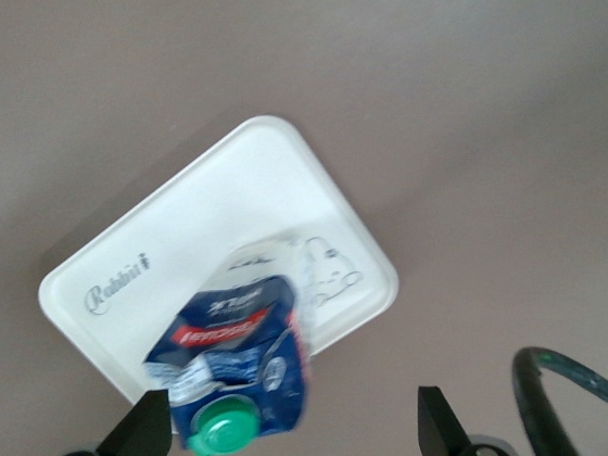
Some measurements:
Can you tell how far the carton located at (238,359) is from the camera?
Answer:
roughly 8.3 inches
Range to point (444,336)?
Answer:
roughly 16.6 inches
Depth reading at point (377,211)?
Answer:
roughly 15.4 inches
